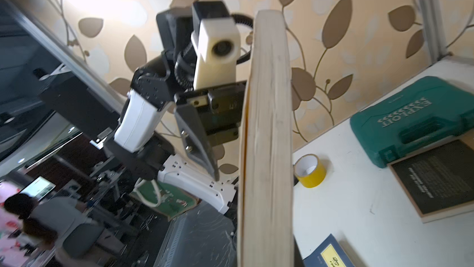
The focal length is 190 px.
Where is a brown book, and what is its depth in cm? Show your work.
Pixel: (465, 175)
Endpoints: (453, 139), (473, 210)
Size in pixels = √((473 − 453)² + (210 − 139)²) = 74 px
Actual size ≈ 14.7 cm
Depth = focal length × actual size / size in pixels = 190 × 14.7 / 74 = 37.7 cm
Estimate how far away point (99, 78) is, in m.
0.680
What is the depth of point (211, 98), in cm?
22.6
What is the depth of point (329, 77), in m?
0.695
